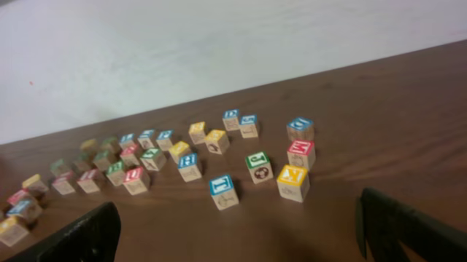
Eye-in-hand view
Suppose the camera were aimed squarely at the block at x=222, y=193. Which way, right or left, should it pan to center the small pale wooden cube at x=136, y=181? Left.
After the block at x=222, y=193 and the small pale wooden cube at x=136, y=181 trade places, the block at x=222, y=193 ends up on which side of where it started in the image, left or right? Left.
